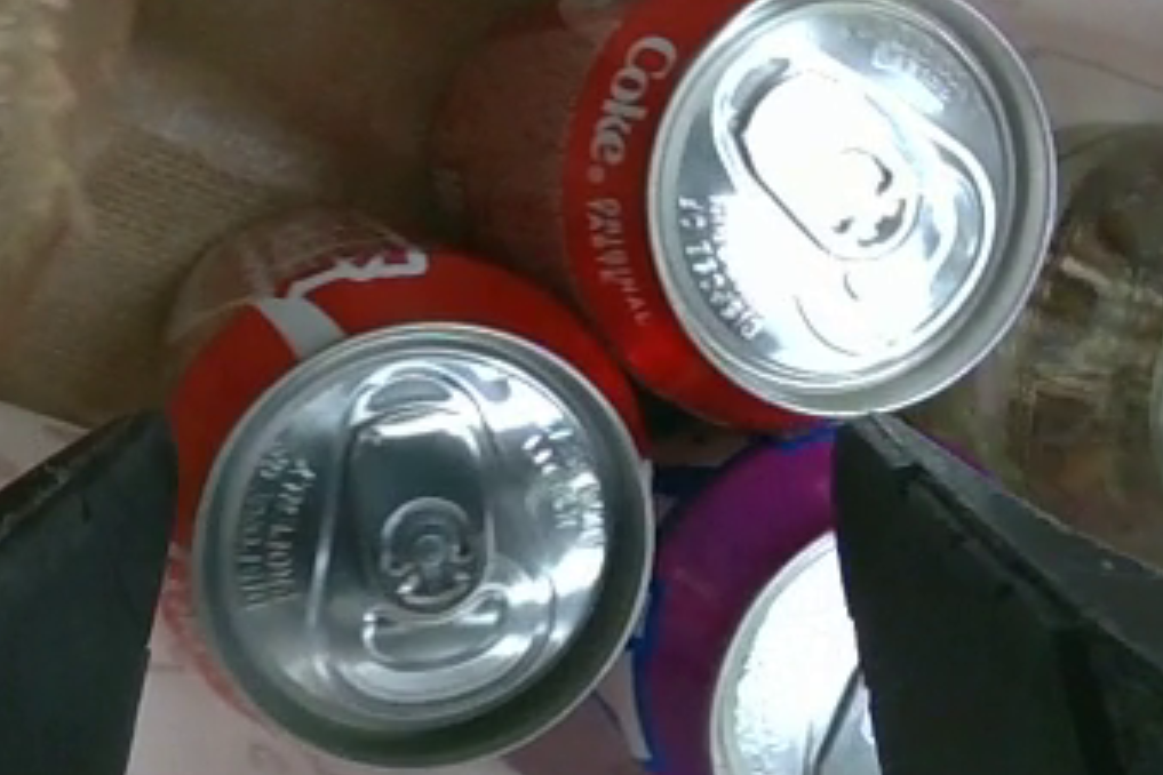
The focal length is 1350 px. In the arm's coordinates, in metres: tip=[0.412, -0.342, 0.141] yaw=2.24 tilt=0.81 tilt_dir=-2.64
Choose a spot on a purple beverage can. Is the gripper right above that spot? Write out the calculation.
Purple beverage can: pixel (735, 697)
Going straight down, the gripper lands at: (502, 446)
Gap right in the picture ≈ 0.031 m
Gap up in the picture ≈ -0.033 m
Picture right, in the arm's axes = (cos(yaw), sin(yaw)) = (cos(2.24), sin(2.24)) = (-0.620, 0.784)
Picture up, in the arm's axes = (-sin(yaw), cos(yaw)) = (-0.784, -0.620)
Move = gap right × picture right + gap up × picture up = 0.031 × (-0.620, 0.784) + (-0.033) × (-0.784, -0.620) = (0.007, 0.045) m
Target = tip + move = (0.412, -0.342) + (0.007, 0.045) = (0.419, -0.297) m
Length of the move = √(0.007² + 0.045²) = 0.046 m
Lined up (within 0.02 m)? 0.046 ≥ 0.02, so no
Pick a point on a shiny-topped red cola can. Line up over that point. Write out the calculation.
Shiny-topped red cola can: pixel (766, 149)
Going straight down, the gripper lands at: (502, 446)
Gap right in the picture ≈ 0.032 m
Gap up in the picture ≈ 0.034 m
Picture right, in the arm's axes = (cos(yaw), sin(yaw)) = (cos(2.24), sin(2.24)) = (-0.620, 0.784)
Picture up, in the arm's axes = (-sin(yaw), cos(yaw)) = (-0.784, -0.620)
Move = gap right × picture right + gap up × picture up = 0.032 × (-0.620, 0.784) + 0.034 × (-0.784, -0.620) = (-0.046, 0.004) m
Target = tip + move = (0.412, -0.342) + (-0.046, 0.004) = (0.366, -0.338) m
Length of the move = √((-0.046)² + 0.004²) = 0.046 m
Lined up before the move (within 0.02 m)? 0.046 ≥ 0.02, so no
